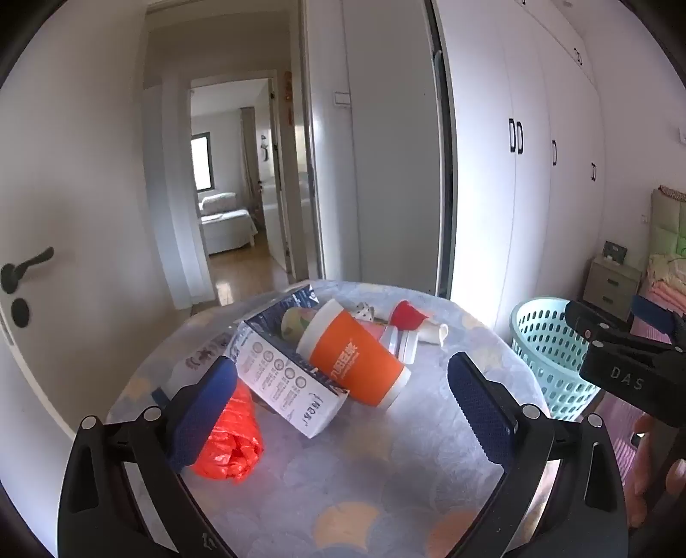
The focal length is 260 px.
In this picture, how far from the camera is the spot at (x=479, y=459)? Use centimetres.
19.2 cm
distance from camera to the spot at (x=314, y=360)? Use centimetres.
27.1 cm
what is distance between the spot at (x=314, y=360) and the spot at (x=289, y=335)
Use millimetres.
61 mm
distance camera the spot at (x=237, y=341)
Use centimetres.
26.0 cm
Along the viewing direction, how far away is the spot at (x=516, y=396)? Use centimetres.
24.8 cm
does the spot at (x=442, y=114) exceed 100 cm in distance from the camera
Nope
